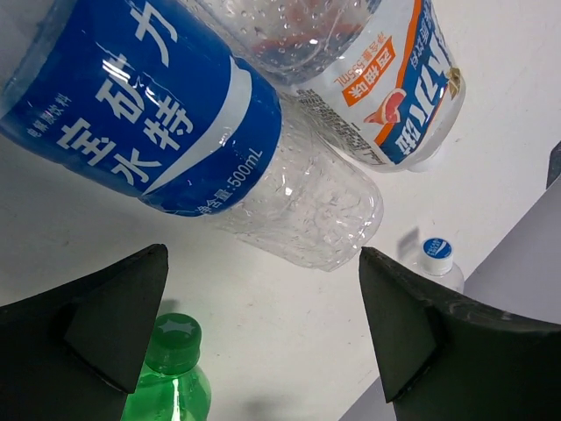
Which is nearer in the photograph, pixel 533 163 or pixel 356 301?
pixel 356 301

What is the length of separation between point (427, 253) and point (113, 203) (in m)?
0.28

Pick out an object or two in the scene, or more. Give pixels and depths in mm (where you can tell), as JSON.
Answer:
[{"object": "blue label", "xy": [158, 123]}, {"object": "orange-and-blue label", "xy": [386, 79], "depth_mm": 125}]

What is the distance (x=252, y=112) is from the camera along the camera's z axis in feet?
0.35

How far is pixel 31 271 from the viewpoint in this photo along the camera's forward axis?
158 millimetres

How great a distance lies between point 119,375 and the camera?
0.11 metres

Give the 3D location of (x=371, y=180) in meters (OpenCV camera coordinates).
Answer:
(0.075, -0.026, 0.263)

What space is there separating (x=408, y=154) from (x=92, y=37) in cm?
12.9

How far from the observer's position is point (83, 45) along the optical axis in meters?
0.08

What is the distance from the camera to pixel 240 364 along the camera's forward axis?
301 millimetres

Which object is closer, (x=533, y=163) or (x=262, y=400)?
(x=262, y=400)

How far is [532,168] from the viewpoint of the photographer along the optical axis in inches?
17.81

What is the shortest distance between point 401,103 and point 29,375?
0.14 m

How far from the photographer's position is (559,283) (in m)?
0.51

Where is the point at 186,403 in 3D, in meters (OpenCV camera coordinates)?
(-0.053, 0.113, 0.205)

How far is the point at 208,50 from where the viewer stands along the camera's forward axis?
9.6cm

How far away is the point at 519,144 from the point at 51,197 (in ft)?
1.48
